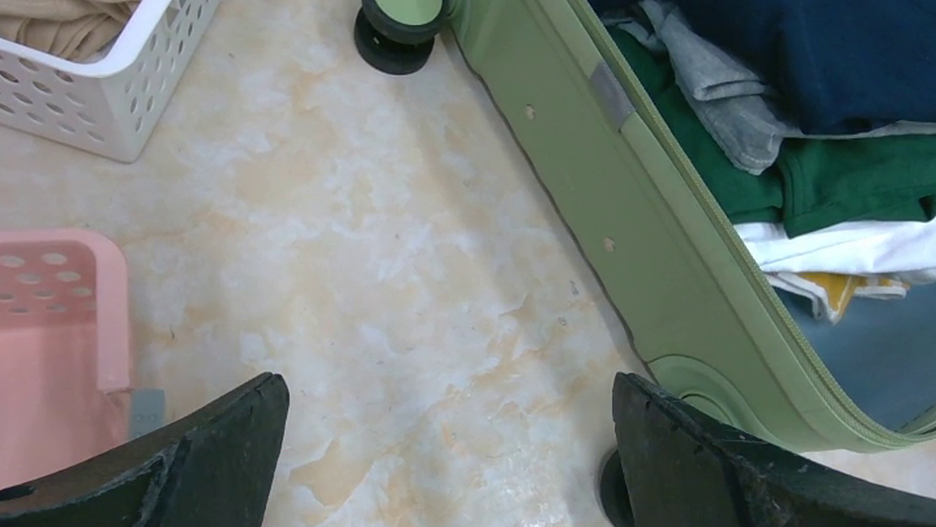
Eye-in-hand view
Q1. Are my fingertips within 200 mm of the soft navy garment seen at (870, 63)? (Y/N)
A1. N

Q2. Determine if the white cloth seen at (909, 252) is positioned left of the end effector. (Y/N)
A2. N

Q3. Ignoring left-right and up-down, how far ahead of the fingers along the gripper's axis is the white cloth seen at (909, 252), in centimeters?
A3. about 16.3 cm

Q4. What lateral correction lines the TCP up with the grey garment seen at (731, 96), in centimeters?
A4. 15.3 cm to the right

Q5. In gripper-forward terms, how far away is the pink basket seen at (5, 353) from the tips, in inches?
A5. about 3.1 in

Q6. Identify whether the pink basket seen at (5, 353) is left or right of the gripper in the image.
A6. left

